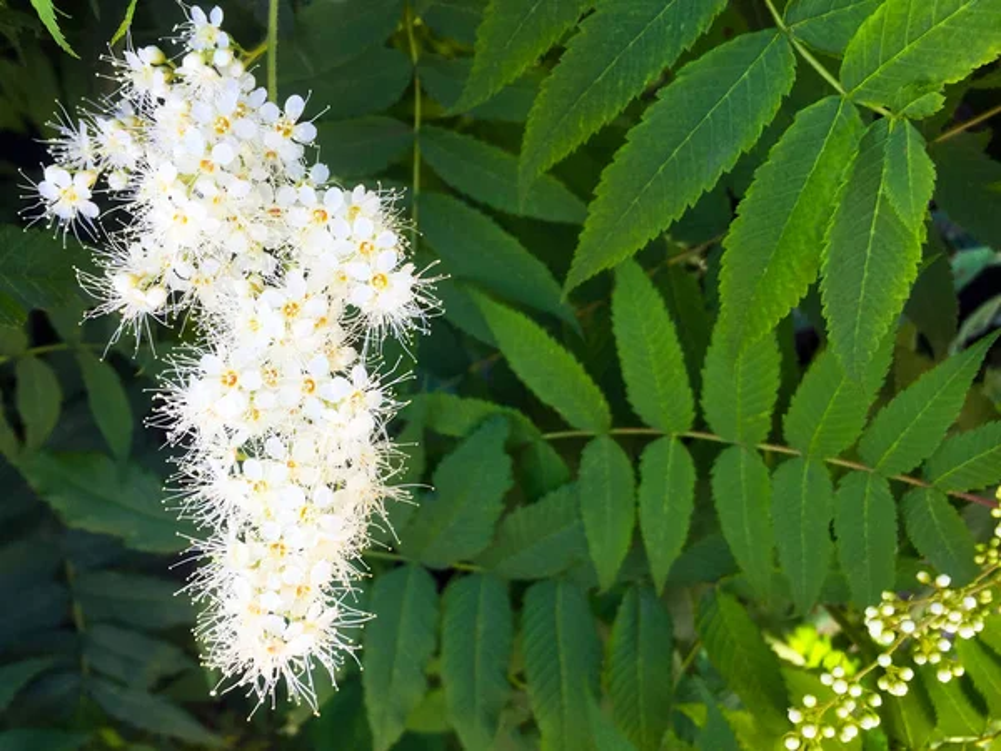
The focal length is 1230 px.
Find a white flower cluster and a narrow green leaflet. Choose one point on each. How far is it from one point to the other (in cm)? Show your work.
White flower cluster: pixel (257, 332), depth ≈ 24.1 cm
Narrow green leaflet: pixel (871, 249), depth ≈ 22.0 cm
Offset in the image plane ≈ 11.5 cm
Depth offset = 24.1 - 22.0 = 2.1 cm
Straight-line distance = sqrt(offset in the image plane^2 + depth offset^2) = sqrt(11.5^2 + 2.1^2) = 11.7 cm
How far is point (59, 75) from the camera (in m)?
0.331
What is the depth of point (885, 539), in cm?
28.8
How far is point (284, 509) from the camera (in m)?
0.247
